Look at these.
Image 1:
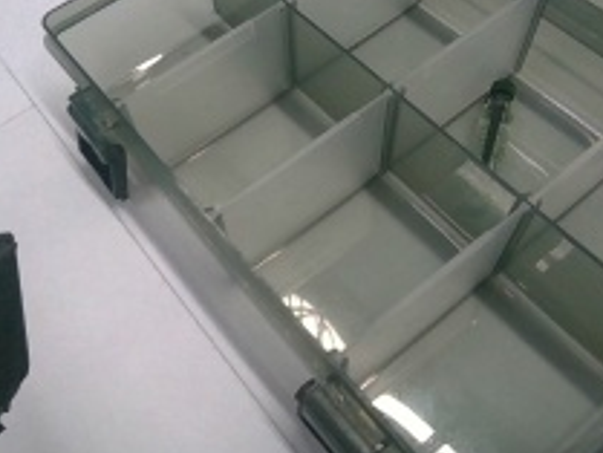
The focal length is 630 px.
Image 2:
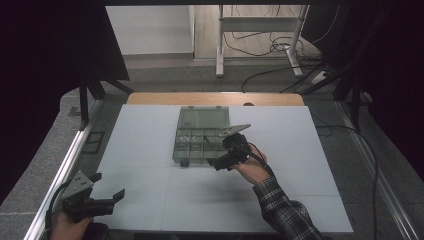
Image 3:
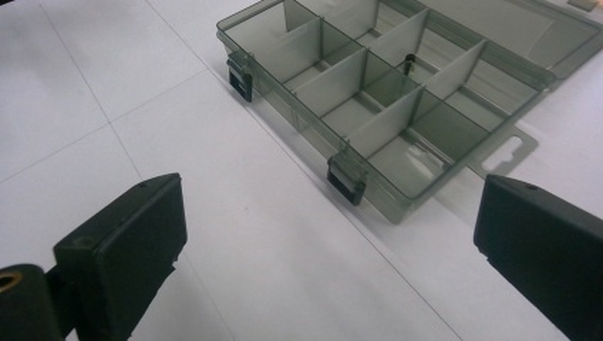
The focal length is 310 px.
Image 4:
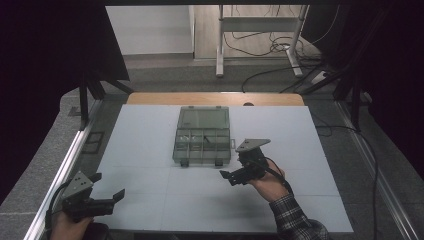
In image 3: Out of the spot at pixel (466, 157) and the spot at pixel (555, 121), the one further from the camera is the spot at pixel (555, 121).
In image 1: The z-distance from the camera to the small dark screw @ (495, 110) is 21.3 centimetres.
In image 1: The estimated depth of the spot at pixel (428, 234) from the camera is 20.1 centimetres.
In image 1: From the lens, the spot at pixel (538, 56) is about 23.3 centimetres away.
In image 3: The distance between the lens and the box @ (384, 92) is 22.0 centimetres.
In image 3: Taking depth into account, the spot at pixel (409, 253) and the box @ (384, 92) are 11.2 centimetres apart.
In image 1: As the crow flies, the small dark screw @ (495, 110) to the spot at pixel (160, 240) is 11.9 centimetres.
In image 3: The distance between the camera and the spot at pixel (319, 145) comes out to 20.5 centimetres.
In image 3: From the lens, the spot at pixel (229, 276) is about 18.1 centimetres away.
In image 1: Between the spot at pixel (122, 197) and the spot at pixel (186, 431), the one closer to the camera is the spot at pixel (186, 431).
